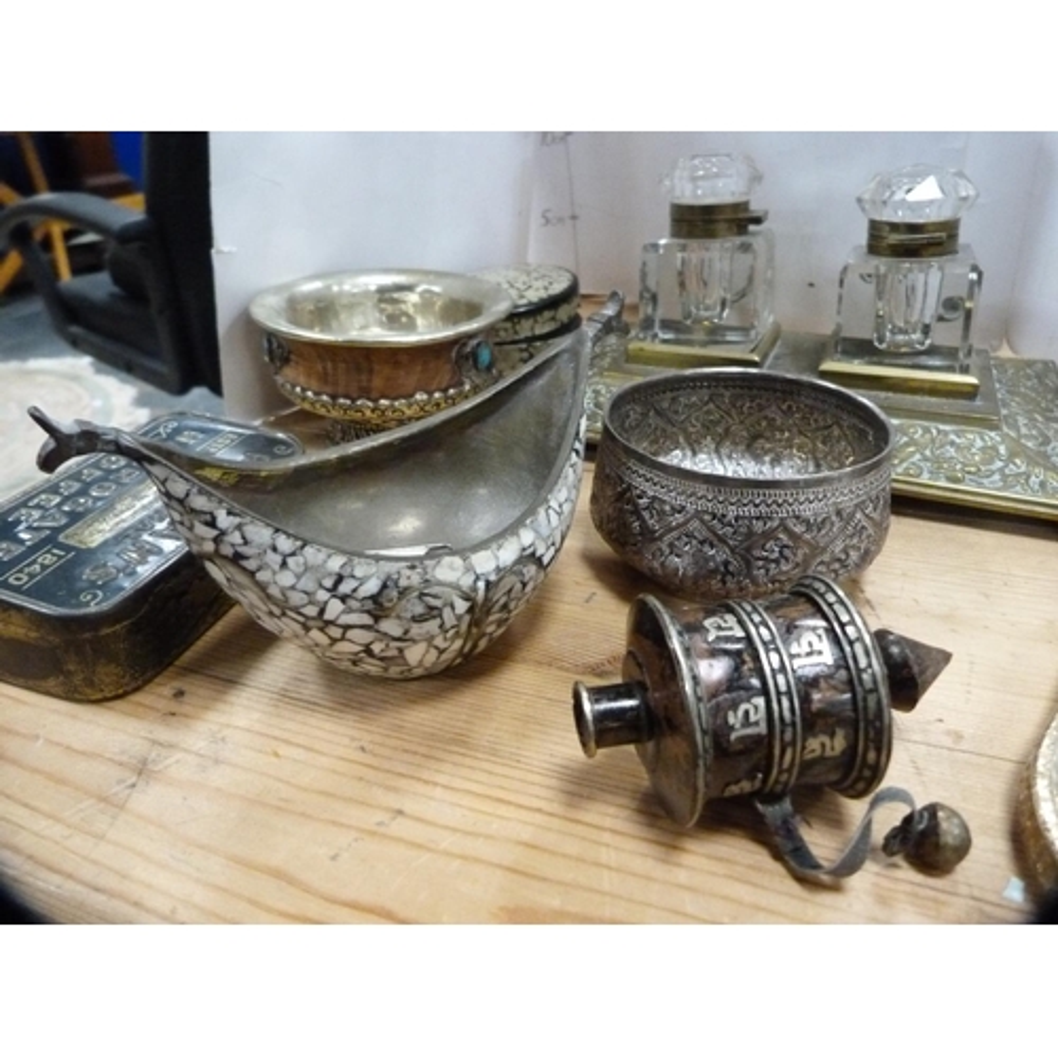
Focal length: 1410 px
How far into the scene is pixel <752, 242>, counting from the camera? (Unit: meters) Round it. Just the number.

0.69

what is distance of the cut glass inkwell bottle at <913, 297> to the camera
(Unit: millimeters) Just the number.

657

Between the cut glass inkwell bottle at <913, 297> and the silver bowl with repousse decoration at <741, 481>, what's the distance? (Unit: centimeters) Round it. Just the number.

22

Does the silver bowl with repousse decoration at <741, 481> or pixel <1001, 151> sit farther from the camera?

pixel <1001, 151>

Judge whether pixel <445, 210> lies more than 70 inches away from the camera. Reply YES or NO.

NO.

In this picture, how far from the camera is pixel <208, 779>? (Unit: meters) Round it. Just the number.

0.47

